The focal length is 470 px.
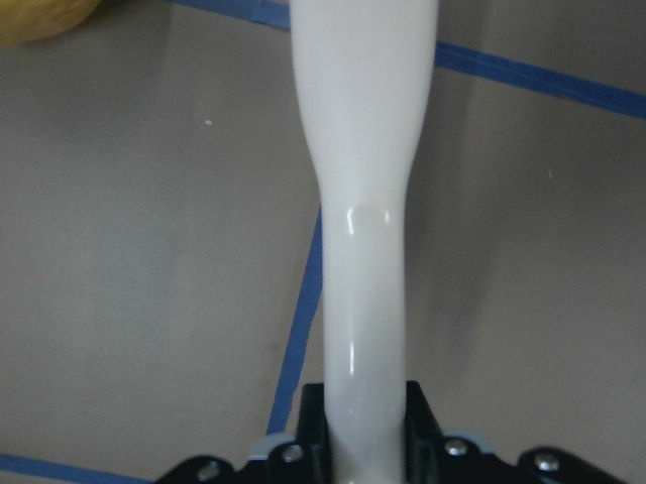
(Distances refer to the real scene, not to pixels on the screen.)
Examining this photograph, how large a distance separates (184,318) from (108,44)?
12.5 centimetres

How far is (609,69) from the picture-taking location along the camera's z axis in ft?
0.670

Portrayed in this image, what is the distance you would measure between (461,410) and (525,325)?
5.5 centimetres

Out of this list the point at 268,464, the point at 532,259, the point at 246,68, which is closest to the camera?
the point at 268,464

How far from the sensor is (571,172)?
0.214 meters

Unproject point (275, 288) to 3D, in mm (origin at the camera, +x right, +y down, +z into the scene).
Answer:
(-23, 21, 221)

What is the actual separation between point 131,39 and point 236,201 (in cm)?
8.0

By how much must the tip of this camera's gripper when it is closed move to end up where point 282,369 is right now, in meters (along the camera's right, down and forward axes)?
(-0.033, 0.004, 0.071)

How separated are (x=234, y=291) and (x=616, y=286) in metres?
0.184

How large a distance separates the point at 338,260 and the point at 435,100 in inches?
4.35

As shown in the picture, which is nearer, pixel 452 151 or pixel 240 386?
pixel 452 151

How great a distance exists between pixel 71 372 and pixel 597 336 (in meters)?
0.261

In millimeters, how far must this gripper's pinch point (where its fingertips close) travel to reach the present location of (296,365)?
75

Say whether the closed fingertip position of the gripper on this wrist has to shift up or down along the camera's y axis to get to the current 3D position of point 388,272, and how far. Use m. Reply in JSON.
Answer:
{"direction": "up", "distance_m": 0.050}

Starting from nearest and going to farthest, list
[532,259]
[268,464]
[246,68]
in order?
[268,464]
[246,68]
[532,259]

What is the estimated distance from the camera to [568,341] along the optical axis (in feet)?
0.763

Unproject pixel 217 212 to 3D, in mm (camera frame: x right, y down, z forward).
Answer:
(-48, -14, 212)

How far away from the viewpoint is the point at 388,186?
0.424ft

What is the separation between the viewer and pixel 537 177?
0.214 m

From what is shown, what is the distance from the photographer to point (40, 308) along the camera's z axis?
222 millimetres

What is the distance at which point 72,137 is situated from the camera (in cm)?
20.5

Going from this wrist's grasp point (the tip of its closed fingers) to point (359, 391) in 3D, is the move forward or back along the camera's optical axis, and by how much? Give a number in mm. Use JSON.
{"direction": "back", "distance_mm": 32}

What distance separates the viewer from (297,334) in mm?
227

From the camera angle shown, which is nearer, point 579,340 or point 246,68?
point 246,68

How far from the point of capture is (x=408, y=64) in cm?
12.7

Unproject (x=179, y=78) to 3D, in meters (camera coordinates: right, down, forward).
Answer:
(-0.062, -0.071, 0.201)

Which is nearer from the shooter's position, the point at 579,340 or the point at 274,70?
the point at 274,70
